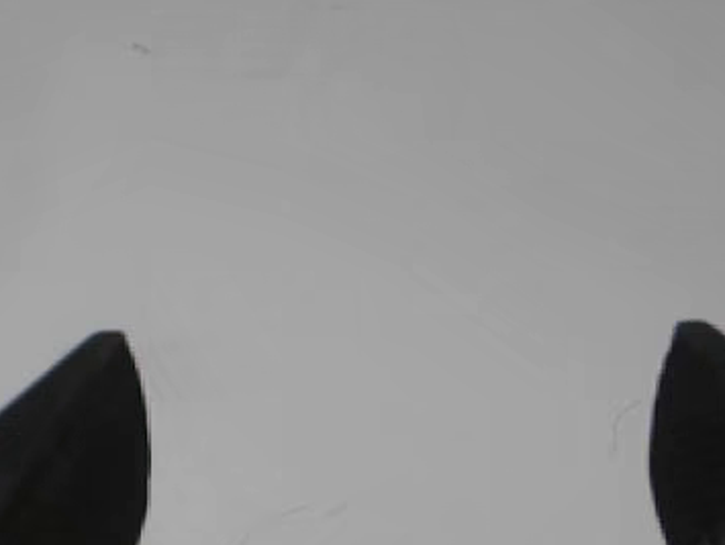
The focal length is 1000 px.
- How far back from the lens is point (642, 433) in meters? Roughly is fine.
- 0.34 metres
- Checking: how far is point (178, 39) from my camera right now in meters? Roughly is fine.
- 0.45 metres
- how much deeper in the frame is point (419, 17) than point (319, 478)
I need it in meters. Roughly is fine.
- 0.12 metres
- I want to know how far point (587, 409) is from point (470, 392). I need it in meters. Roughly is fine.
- 0.04 metres
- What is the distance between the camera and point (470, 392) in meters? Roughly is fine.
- 0.35 metres
